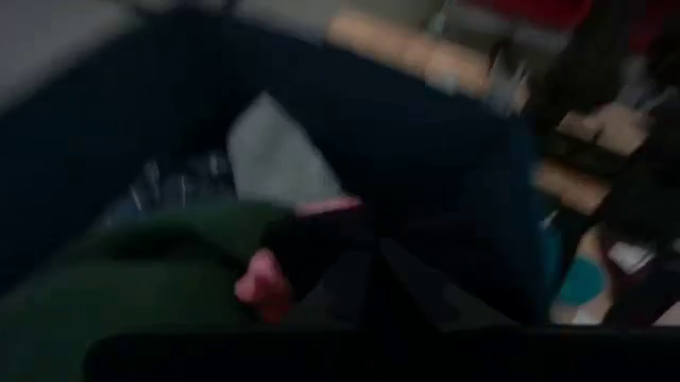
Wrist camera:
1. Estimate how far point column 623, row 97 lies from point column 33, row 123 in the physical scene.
57.9 centimetres.
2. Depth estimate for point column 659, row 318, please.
28.4 centimetres.
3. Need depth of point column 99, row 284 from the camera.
16.4 centimetres.
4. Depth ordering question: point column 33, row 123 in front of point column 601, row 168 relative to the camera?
Yes.
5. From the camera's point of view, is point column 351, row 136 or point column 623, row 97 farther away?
Point column 623, row 97.
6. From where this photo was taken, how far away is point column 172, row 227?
18.4 centimetres.
